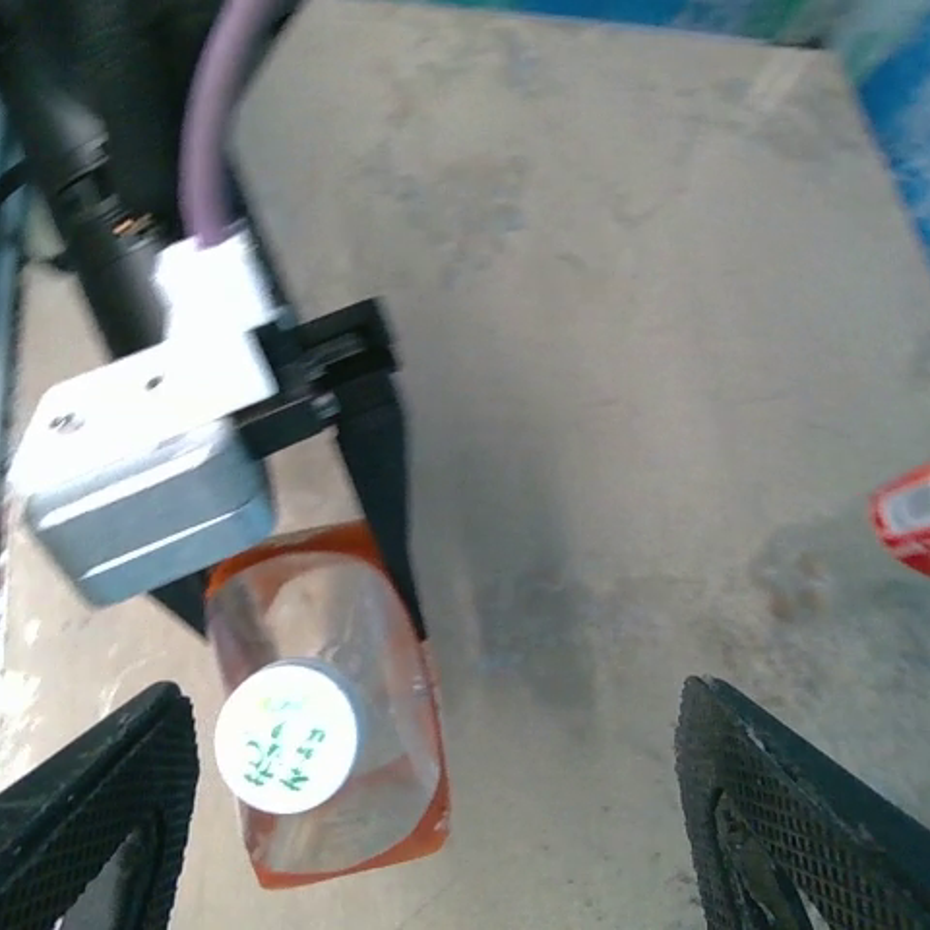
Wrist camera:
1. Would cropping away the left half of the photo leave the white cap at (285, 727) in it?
no
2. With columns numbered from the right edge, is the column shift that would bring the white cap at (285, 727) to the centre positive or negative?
negative
